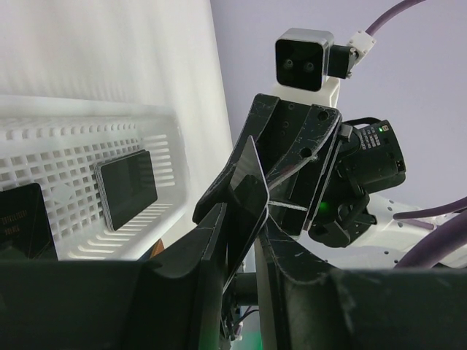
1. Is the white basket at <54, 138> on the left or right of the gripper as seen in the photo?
Left
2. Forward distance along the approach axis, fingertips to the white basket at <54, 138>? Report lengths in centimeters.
5.6 centimeters
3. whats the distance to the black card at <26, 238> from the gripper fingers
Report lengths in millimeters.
119 millimeters
